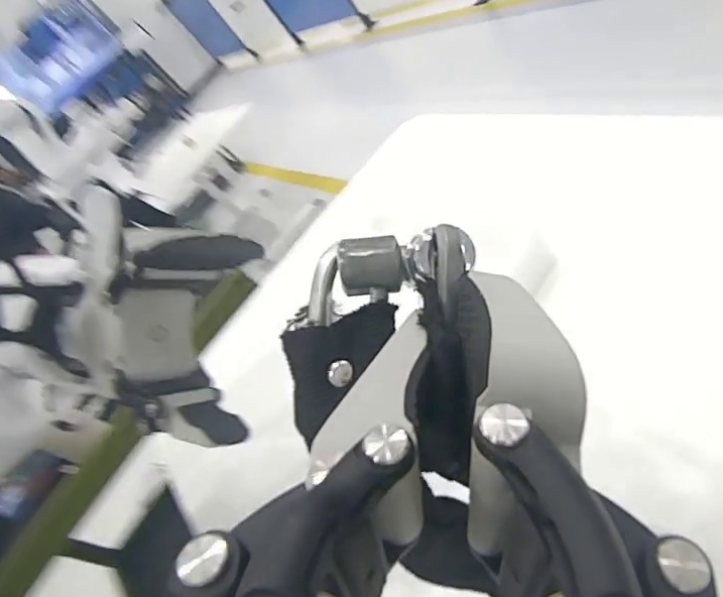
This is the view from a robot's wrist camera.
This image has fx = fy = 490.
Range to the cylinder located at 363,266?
132mm
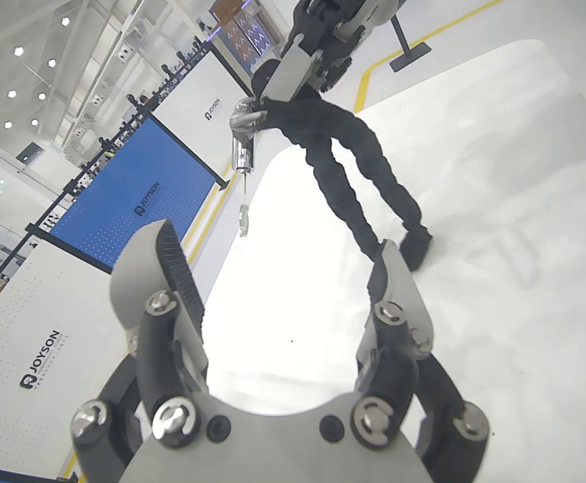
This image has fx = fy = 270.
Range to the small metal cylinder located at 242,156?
213mm
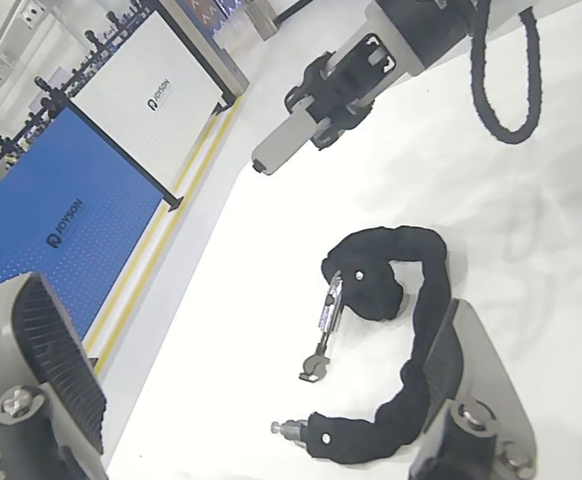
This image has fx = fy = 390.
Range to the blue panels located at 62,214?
2396mm
